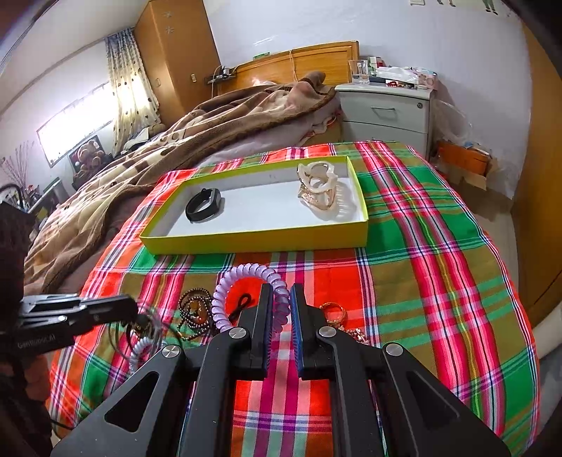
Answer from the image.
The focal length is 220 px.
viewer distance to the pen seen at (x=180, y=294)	Not found.
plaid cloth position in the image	(x=422, y=281)
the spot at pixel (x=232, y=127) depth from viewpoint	65.9 cm.
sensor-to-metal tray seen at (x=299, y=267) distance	No metal tray in view.
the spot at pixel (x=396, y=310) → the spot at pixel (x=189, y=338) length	17.9 cm.
